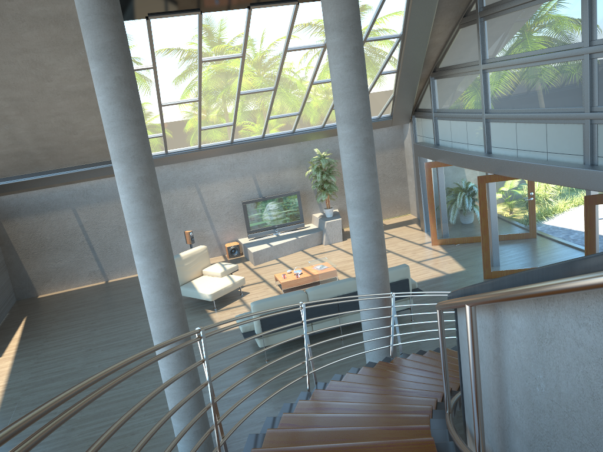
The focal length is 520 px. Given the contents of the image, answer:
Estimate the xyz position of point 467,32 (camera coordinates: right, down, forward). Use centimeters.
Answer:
(314, -368, 990)

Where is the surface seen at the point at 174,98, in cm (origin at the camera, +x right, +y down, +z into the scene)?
(-240, -241, 986)

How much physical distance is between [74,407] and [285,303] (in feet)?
22.5

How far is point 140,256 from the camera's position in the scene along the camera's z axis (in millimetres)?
5103

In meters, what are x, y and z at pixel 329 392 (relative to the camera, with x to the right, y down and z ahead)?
(0.22, 1.32, 4.14)

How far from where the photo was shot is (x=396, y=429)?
9.83 ft

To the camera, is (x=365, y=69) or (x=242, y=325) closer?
(x=365, y=69)

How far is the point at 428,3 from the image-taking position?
8.99m

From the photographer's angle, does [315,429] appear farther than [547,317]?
Yes

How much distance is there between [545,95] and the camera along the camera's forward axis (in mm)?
8097

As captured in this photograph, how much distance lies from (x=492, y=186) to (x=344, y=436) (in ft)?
24.3

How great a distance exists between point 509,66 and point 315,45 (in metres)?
3.35

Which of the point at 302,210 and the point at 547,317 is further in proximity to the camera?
the point at 302,210

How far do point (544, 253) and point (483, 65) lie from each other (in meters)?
3.62

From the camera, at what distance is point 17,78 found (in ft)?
26.8

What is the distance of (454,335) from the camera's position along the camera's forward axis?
7915mm

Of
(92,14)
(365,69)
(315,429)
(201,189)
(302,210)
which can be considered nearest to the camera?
(315,429)

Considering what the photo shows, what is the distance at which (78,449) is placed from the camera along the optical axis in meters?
6.46

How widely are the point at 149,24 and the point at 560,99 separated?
620 centimetres

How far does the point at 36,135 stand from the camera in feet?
32.4

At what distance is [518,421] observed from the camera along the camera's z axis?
1.93m

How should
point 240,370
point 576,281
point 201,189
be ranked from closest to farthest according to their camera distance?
point 576,281, point 240,370, point 201,189

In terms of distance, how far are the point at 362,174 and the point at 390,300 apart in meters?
1.53
